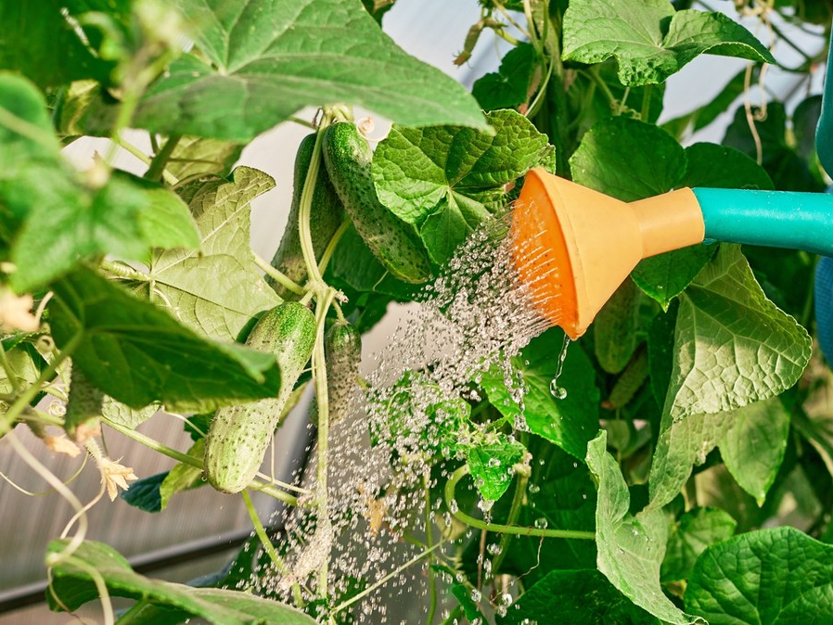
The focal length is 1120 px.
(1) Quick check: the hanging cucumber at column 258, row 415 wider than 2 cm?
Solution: Yes
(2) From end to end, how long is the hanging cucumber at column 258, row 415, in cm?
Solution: 11.8 cm
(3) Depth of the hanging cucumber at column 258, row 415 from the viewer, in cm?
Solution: 65.0 cm
